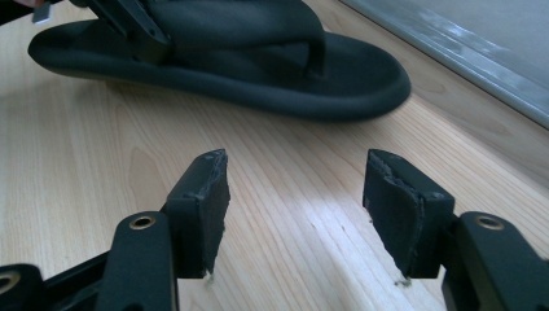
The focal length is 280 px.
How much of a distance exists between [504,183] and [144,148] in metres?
0.247

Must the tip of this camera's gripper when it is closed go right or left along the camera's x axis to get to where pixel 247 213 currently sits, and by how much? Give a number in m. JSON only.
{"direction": "left", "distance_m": 0.025}

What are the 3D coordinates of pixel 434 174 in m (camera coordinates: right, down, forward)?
(0.101, 0.012, 0.176)

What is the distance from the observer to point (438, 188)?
73mm

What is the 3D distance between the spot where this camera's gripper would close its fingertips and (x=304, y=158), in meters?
0.084

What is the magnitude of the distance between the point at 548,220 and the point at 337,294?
0.122 metres

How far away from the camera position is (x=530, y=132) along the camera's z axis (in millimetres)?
182

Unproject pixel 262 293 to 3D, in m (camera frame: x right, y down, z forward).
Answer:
(-0.006, 0.076, 0.153)

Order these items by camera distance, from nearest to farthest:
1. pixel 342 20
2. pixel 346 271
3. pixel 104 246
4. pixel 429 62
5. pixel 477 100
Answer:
pixel 346 271 → pixel 104 246 → pixel 477 100 → pixel 429 62 → pixel 342 20

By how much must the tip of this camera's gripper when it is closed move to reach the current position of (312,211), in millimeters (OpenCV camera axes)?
(15, 28, 62)

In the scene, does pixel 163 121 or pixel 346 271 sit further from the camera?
pixel 163 121

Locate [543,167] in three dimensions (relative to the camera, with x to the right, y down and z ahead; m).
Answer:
(0.162, 0.008, 0.169)

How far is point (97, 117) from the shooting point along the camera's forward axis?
248 mm

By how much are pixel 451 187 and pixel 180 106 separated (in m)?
0.210

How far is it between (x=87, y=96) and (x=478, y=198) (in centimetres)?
32.5

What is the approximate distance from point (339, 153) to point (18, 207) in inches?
9.39

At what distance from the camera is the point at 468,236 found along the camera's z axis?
63 millimetres

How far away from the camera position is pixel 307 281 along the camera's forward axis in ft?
0.503

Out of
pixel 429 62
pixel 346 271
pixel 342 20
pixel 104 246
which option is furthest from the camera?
pixel 342 20

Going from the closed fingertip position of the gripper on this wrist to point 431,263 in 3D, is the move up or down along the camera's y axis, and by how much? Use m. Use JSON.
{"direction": "down", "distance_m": 0.022}

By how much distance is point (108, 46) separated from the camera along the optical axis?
0.623 ft

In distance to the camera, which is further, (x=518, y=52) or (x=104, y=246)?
(x=518, y=52)

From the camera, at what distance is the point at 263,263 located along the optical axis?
0.161 m

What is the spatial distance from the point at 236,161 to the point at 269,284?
86 mm

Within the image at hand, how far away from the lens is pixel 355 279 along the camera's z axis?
0.493 ft

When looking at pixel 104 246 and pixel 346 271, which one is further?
pixel 104 246

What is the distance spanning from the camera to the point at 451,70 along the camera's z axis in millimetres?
220
